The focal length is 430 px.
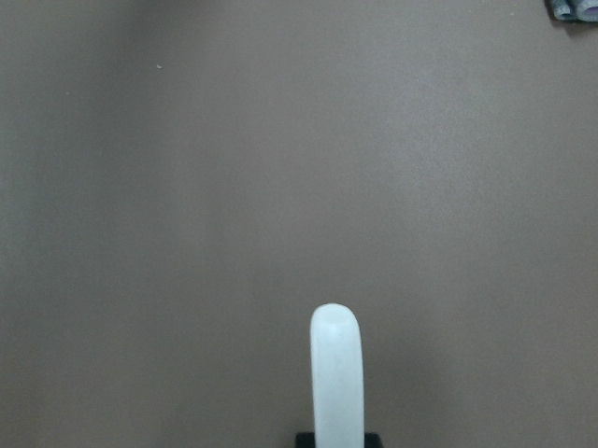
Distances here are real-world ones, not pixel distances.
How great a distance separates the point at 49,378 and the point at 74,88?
8.16 inches

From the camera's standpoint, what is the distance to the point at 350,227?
26.1 cm

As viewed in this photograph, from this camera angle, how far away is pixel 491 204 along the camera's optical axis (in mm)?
254

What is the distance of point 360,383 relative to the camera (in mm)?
137

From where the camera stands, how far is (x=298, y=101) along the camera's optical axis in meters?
0.29

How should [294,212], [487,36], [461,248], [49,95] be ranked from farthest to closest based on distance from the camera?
[49,95], [487,36], [294,212], [461,248]

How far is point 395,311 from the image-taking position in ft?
0.79

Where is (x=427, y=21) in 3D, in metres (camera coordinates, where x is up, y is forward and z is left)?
(0.142, 0.303, -0.089)

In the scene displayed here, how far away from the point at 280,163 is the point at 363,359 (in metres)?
0.13

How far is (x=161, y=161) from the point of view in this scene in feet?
0.96

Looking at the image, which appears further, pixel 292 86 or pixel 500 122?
pixel 292 86

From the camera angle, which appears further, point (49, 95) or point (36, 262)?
point (49, 95)

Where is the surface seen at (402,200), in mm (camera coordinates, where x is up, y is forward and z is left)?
(14, 262, -62)

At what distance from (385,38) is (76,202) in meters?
0.24

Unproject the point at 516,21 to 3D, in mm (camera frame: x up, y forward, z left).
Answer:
(138, 293, -147)

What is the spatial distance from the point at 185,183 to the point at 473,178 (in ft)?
0.60

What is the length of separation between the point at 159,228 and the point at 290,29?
172mm

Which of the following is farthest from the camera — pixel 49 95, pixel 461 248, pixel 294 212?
pixel 49 95

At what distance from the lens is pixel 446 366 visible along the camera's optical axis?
22.9 centimetres

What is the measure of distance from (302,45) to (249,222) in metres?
0.14

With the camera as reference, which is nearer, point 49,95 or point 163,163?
point 163,163

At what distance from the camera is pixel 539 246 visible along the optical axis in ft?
0.80

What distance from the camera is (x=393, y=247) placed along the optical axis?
25.3 centimetres
